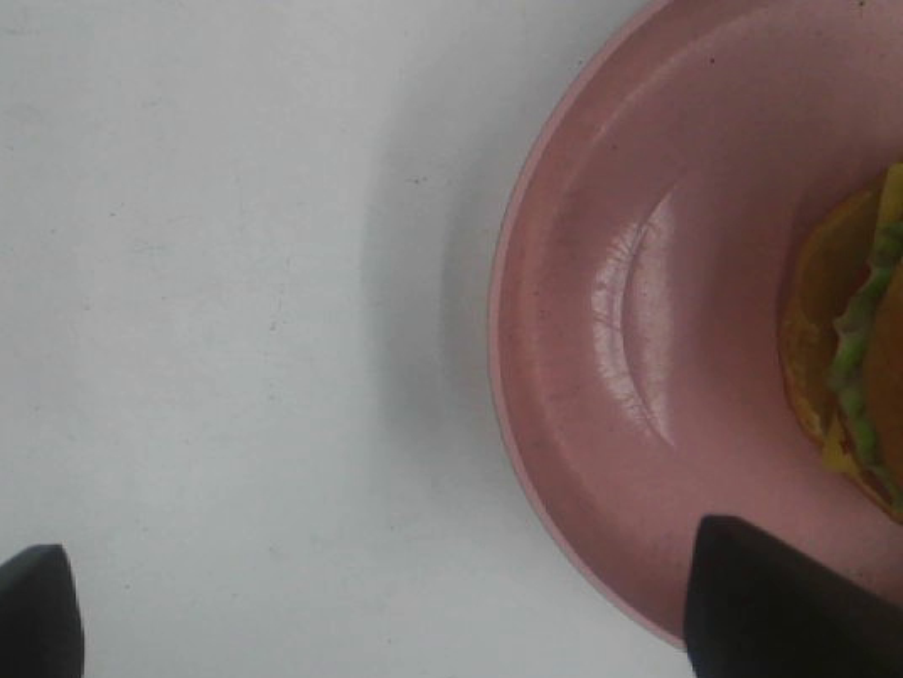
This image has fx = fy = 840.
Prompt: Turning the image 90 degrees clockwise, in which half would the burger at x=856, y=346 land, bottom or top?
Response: Bottom.

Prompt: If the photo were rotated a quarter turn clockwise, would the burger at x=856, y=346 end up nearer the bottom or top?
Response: Bottom.

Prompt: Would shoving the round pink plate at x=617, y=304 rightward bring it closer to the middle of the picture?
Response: No.

